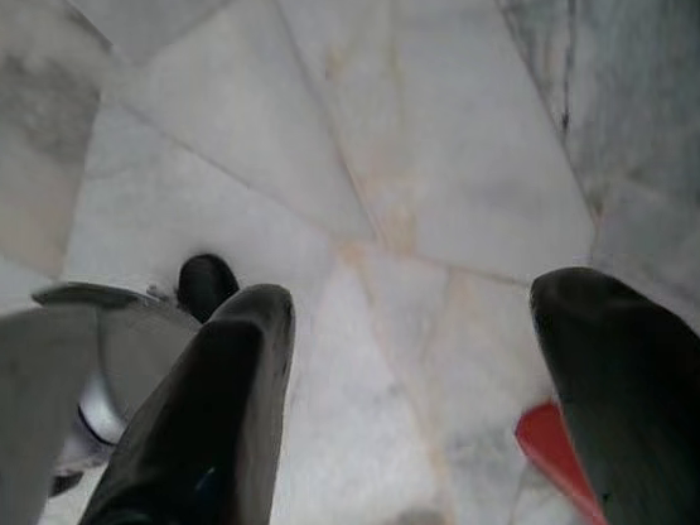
Need the closer of the point at (179, 104) and the point at (102, 429) to the camera. -> point at (102, 429)
Give me the range from the camera to the point at (616, 135). Use cm. -> 65.0
Which is nearer in depth, the point at (15, 215) or the point at (187, 362)? -> point at (187, 362)
Depth estimate for the point at (303, 481), please. Use cm. -> 64.9
How far away from the viewer does the point at (400, 444) sit? Use cm. -> 65.3
